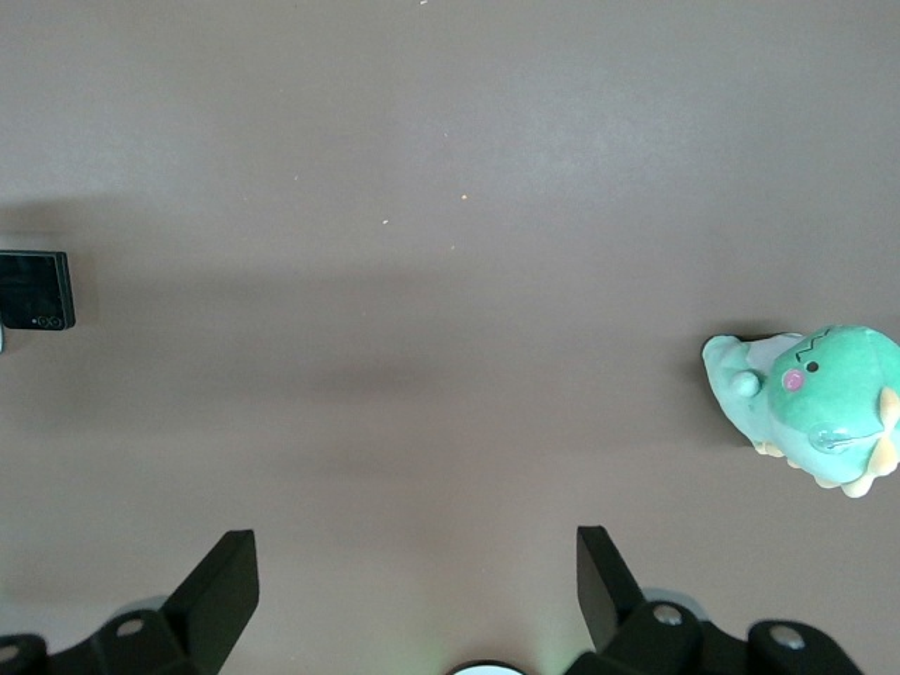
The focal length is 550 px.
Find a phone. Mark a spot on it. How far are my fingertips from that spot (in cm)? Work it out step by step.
Where the fingertips would meet: pixel (417, 537), depth ~ 16.4 cm
Phone: pixel (33, 290), depth ~ 56.7 cm
Ahead = object depth - fingertip depth = 56.7 - 16.4 = 40.3 cm
Right of the fingertips ~ -43.1 cm
Down from the fingertips ~ -11.2 cm
Total distance = sqrt(ahead**2 + right**2 + down**2) = sqrt(40.3**2 + (-43.1)**2 + (-11.2)**2) = 60.1 cm
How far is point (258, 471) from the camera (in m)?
0.625
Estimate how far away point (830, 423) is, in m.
0.400
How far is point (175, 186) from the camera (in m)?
0.550
